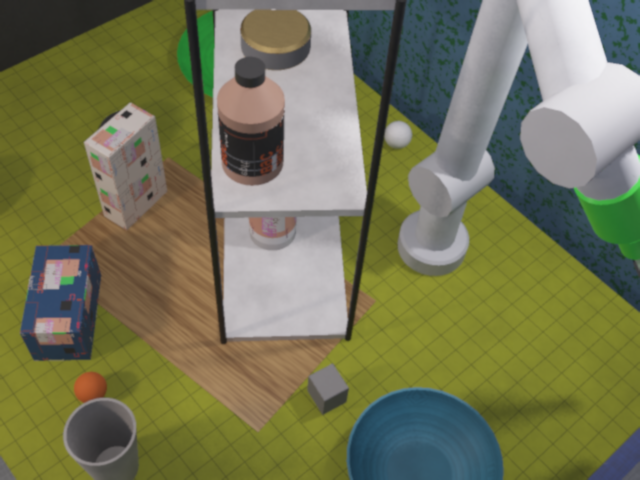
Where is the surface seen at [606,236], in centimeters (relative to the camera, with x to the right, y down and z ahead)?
(26.9, -0.3, 77.5)

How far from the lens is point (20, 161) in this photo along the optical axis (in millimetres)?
1257

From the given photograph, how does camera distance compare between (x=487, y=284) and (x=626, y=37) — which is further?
(x=487, y=284)

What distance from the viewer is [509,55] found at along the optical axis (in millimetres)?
849

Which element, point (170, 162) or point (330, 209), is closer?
point (330, 209)

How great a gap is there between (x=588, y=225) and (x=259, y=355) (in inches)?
20.10

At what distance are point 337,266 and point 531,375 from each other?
0.982 feet

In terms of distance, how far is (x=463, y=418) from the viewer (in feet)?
3.333

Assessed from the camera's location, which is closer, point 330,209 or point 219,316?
point 330,209

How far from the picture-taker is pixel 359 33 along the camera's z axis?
1.389 metres

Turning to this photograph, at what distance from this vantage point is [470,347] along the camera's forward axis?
1.109 m

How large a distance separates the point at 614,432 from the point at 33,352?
29.28 inches

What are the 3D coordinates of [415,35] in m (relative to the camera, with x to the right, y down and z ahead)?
(0.147, -0.316, 1.276)

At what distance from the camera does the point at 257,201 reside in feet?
2.864

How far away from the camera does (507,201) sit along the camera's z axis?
51.72 inches

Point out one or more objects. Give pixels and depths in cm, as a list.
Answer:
- box [127,165]: 110.6 cm
- bottle [251,124]: 80.7 cm

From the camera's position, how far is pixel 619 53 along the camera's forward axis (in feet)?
3.256

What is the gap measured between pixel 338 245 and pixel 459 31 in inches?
13.98
